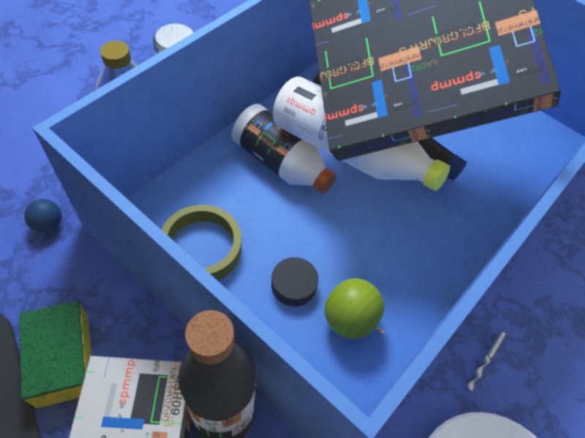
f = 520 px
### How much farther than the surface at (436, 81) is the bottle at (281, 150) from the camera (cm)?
13.1

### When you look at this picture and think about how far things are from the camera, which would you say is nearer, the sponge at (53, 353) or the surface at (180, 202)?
sponge at (53, 353)

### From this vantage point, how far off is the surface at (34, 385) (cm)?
48.5

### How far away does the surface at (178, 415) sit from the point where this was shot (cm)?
45.8

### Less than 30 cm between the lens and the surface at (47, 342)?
Nope

